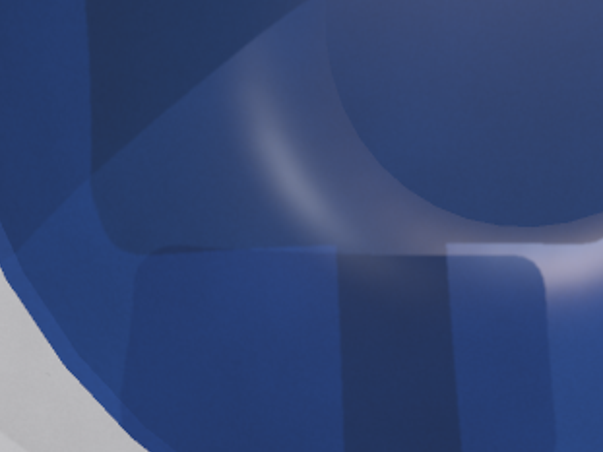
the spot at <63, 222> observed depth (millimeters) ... 152
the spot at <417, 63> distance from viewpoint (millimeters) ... 175
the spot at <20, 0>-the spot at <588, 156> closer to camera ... spot at <20, 0>
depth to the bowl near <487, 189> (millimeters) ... 178
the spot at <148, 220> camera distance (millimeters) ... 163
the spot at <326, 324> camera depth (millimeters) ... 174
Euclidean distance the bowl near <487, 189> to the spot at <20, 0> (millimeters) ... 86
